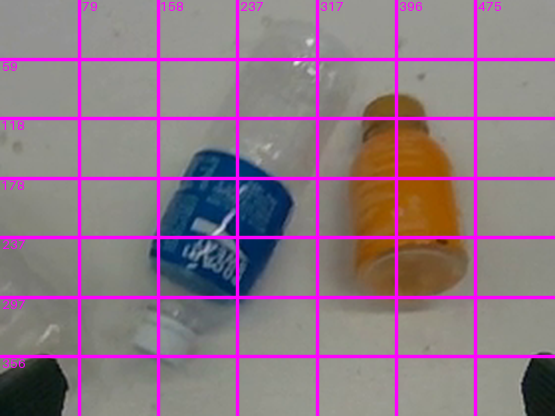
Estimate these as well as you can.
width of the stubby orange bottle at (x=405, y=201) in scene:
5.8 cm
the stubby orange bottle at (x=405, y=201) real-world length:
12.5 cm
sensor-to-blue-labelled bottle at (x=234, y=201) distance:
40.9 cm
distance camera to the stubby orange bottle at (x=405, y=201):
41.1 cm
